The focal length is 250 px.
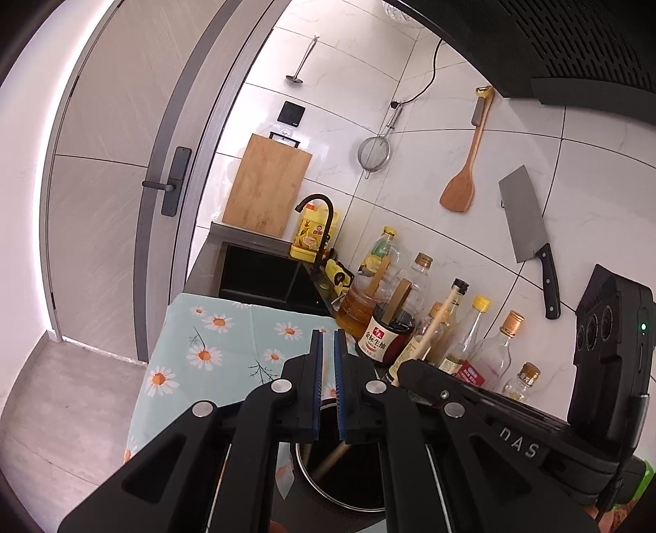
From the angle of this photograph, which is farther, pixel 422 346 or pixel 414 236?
pixel 414 236

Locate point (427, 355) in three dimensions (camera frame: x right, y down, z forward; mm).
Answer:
(182, 151, 435)

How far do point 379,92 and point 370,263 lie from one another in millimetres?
782

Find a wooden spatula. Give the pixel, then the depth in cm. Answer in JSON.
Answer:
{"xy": [461, 185], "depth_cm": 51.5}

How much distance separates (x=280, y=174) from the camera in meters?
0.901

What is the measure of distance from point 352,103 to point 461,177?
24.49 inches

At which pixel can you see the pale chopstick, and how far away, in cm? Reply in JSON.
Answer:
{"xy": [435, 324], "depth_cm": 41.2}

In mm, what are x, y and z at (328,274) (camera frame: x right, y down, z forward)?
(-5, 1, 916)

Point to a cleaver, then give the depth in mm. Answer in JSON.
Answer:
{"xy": [527, 226], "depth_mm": 351}

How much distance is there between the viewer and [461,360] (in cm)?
38.8

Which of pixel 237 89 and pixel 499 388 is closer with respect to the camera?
pixel 499 388

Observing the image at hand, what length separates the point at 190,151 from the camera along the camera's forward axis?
2.553 ft

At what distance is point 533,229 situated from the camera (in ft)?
1.104

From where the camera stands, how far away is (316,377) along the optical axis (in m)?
0.086

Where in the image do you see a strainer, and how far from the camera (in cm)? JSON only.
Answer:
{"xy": [374, 153], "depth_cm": 85.4}

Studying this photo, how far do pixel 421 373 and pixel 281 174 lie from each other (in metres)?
0.912

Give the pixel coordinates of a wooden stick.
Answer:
(332, 459)

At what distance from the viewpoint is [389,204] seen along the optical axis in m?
0.795

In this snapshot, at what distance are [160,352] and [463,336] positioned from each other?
0.515 metres

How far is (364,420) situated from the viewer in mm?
68

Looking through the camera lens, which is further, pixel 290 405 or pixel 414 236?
pixel 414 236

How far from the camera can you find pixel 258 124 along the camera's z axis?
31.73 inches
